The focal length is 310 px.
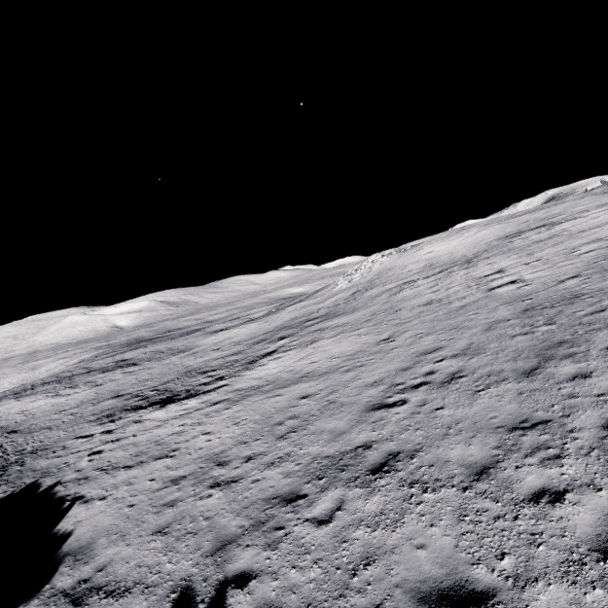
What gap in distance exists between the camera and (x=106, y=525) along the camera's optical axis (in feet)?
29.3

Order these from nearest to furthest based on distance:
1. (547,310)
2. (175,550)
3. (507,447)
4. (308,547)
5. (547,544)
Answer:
1. (547,544)
2. (308,547)
3. (507,447)
4. (175,550)
5. (547,310)

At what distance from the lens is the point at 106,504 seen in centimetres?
1002

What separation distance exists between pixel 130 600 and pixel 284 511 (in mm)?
3415

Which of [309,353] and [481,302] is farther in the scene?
[309,353]

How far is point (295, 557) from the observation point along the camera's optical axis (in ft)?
19.9

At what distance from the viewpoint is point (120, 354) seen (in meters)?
49.3

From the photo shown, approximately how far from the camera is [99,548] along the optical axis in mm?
8068

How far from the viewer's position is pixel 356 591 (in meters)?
5.07

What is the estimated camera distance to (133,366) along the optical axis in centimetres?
3583

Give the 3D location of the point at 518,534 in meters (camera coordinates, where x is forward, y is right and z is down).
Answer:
(5.01, 3.48, 3.74)

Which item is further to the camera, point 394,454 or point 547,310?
point 547,310

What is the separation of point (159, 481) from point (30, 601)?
12.5 ft

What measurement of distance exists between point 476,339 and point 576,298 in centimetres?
421

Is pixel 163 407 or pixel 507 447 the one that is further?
pixel 163 407

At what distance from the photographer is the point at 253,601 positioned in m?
5.46

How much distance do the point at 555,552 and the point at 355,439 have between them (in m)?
5.00

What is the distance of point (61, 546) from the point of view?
8591 mm

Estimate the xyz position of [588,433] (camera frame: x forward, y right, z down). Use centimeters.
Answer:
(632, 579, 265)

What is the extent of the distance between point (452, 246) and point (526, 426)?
2934 centimetres

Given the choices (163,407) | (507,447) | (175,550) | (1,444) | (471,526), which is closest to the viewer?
(471,526)

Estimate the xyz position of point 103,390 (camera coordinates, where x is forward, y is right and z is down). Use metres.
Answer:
(27.76, -17.87, 7.79)

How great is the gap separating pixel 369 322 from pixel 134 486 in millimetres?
14917
